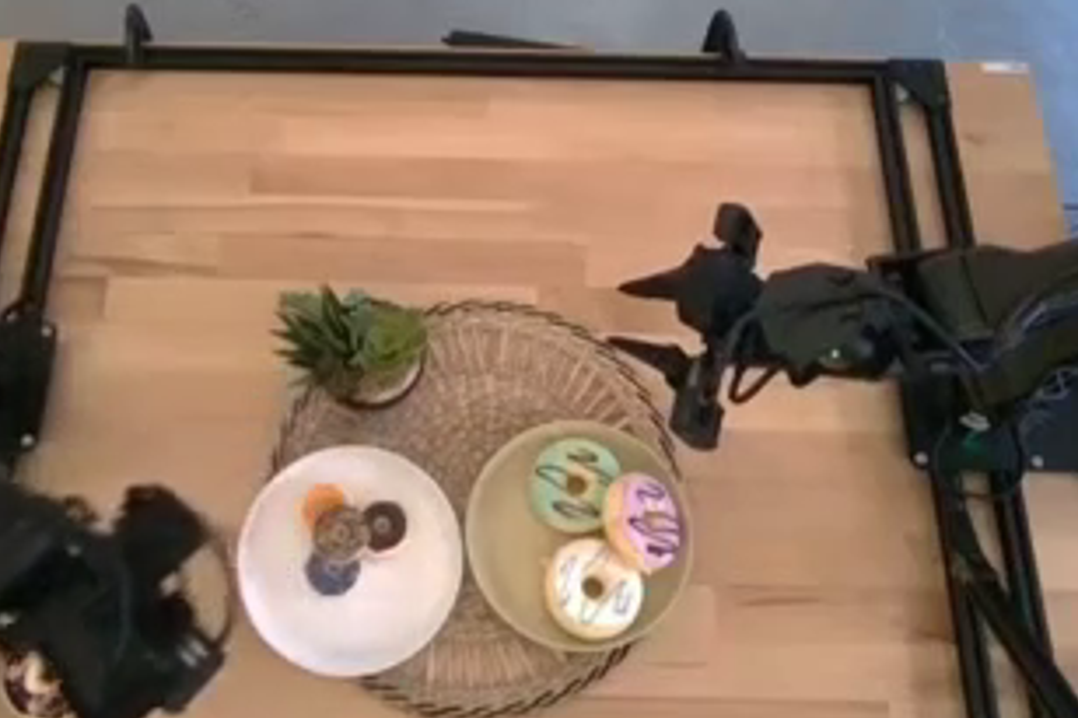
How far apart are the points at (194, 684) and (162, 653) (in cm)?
3.2
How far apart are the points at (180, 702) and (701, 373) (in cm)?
43.6
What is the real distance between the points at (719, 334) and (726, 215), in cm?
12.2
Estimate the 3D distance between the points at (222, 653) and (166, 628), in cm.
4.8
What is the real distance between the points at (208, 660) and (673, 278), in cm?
43.7
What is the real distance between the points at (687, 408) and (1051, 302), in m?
0.244
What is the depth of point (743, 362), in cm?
81.1
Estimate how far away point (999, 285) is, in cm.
72.4
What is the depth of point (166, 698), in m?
0.767
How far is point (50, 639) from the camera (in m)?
0.684
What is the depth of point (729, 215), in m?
0.839
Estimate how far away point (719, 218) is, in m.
0.842
